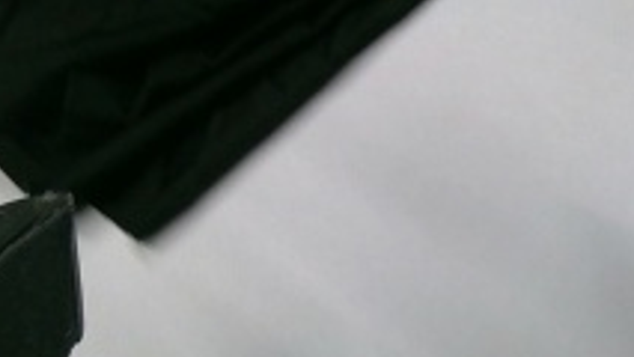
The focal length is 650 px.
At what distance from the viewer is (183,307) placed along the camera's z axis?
158 millimetres

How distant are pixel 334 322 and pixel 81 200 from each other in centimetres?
8.4

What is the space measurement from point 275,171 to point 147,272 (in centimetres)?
4.3

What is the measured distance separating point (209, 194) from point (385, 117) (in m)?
0.053

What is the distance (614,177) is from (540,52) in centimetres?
4.9

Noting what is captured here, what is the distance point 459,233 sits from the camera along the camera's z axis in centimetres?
15.5

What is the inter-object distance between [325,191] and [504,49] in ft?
0.231

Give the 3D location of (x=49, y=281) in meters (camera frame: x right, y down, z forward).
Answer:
(-0.034, 0.013, 0.083)

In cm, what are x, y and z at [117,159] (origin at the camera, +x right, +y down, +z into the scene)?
(-5.7, -0.6, 18.8)

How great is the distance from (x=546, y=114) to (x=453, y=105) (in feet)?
0.081

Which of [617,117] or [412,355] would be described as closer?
[412,355]

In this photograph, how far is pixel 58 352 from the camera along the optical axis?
0.085m

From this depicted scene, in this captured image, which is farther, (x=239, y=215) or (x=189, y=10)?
(x=189, y=10)

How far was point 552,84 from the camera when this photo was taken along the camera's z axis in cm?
17.8

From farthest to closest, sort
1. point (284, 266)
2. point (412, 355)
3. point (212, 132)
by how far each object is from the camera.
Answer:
point (212, 132)
point (284, 266)
point (412, 355)

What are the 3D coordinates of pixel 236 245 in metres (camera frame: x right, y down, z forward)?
(-0.020, 0.017, 0.166)

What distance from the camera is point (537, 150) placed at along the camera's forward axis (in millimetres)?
166

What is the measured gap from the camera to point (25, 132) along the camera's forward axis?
8.04 inches

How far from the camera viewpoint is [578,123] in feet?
0.549

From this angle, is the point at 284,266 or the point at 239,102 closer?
the point at 284,266

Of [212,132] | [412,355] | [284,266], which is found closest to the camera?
[412,355]

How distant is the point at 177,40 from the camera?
208mm

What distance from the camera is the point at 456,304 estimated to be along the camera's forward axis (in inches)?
5.66
